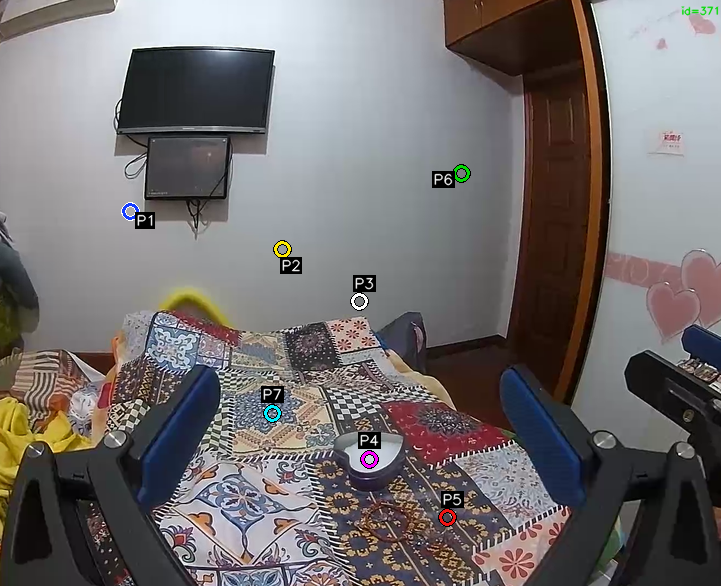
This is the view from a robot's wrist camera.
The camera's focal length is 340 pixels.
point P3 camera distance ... 1.8 m
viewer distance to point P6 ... 1.9 m
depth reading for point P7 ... 0.5 m
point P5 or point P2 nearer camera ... point P5
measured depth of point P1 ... 1.3 m
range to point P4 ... 0.4 m
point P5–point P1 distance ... 1.6 m
